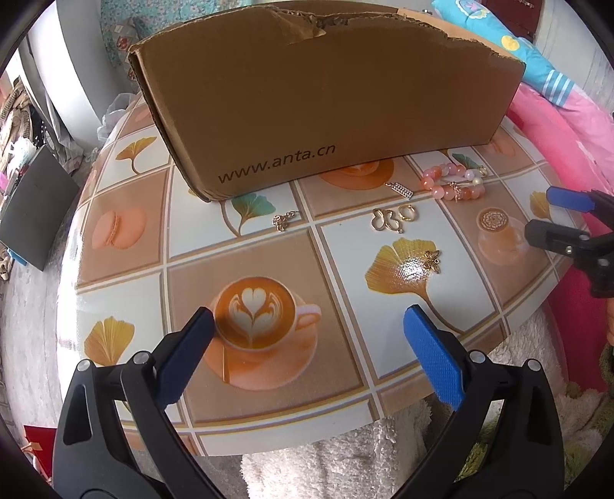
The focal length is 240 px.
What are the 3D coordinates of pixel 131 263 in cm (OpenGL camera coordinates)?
(-12.2, -1.3, -12.9)

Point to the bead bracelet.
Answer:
(453, 182)

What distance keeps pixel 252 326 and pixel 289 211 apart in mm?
74

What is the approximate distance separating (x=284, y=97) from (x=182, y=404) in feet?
0.555

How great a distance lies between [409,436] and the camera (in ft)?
0.278

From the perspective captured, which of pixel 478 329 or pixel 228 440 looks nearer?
pixel 228 440

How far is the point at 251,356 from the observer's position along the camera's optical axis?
0.107m

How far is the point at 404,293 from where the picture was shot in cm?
12.2

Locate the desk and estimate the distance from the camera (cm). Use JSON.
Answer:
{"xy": [338, 246], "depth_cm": 13.7}

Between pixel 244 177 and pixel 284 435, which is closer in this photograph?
pixel 284 435

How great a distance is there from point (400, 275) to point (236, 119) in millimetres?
123

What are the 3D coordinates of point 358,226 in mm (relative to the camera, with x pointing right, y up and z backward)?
(31, 11, -144)

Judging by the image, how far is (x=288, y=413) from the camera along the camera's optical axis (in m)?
0.093

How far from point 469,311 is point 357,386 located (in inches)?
3.16

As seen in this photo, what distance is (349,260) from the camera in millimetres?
133

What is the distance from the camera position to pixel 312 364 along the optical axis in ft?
0.345

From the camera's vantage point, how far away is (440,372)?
67 millimetres

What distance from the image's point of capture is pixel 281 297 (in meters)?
0.122

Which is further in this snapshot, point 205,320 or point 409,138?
point 409,138

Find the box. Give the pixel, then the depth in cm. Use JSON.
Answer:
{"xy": [326, 111], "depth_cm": 11.8}
